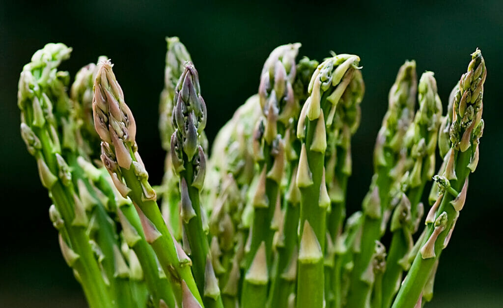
- Say whether the asparagus spear seen at (x=168, y=130) is located less than 20 centimeters from the camera that shot this. Yes or no?
- no
- Determine whether the pale green asparagus tip seen at (x=424, y=132) is located at a distance greater than 70 centimeters from the camera. Yes or no?
- no
- Is the separation between the point at (x=137, y=241) and the camera under 60 centimeters? Yes or no?
- yes
- What's the camera depth reading for the point at (x=194, y=201)? (Unit: centimeters)
- 33.9 centimeters
